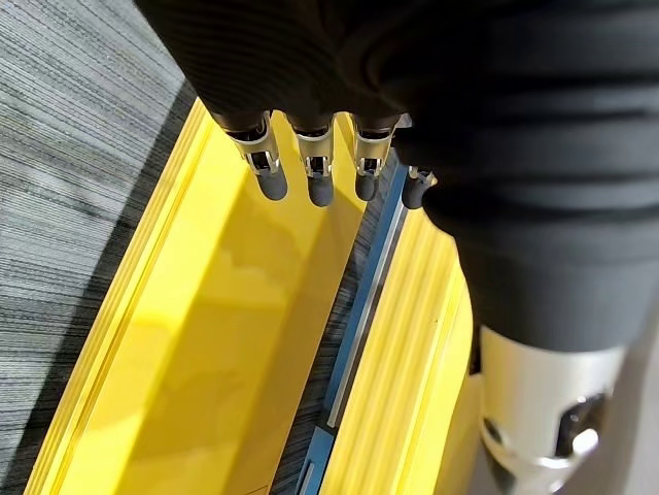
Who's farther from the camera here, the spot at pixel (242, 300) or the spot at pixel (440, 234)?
The spot at pixel (242, 300)

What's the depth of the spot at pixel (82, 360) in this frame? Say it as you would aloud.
Thirty-two centimetres

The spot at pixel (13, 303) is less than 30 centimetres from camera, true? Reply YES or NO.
NO

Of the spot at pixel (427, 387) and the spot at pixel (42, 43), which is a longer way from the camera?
The spot at pixel (42, 43)

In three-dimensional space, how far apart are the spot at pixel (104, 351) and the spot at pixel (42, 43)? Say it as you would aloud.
Thirty-six centimetres

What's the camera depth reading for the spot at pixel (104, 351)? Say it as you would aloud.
Thirty-two centimetres

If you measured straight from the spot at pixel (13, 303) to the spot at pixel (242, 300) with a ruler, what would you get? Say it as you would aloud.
Twenty-five centimetres

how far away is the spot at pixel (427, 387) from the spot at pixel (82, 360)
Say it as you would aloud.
Thirty-four centimetres

